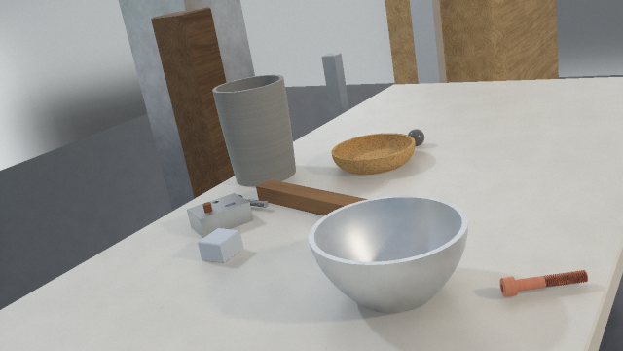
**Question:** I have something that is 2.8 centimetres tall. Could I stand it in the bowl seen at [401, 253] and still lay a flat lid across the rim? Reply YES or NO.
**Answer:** YES

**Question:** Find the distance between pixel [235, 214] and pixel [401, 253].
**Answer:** 23.2 centimetres

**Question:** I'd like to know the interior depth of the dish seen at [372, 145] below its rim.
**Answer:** 2.0 centimetres

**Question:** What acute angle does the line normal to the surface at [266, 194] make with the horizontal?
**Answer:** 1°

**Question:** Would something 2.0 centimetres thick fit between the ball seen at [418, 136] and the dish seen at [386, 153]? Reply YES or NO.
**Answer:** NO

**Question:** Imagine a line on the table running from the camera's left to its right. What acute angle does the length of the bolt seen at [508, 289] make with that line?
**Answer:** 0°

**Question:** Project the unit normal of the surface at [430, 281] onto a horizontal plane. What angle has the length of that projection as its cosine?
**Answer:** 25°

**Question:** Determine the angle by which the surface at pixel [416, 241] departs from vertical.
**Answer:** 32°

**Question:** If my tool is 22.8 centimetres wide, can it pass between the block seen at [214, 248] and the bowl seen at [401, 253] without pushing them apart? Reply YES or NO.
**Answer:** NO

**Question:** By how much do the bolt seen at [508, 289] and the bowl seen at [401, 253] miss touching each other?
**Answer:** 3.5 centimetres

